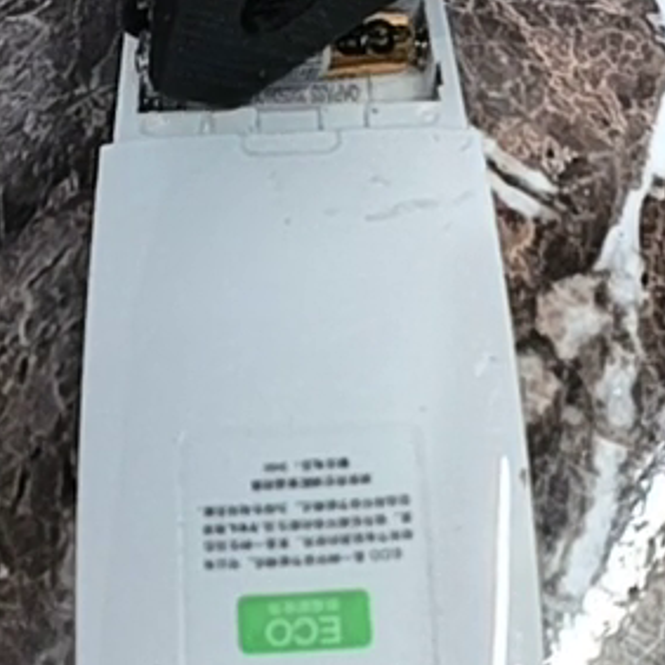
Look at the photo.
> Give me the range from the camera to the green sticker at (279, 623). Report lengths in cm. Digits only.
8.6
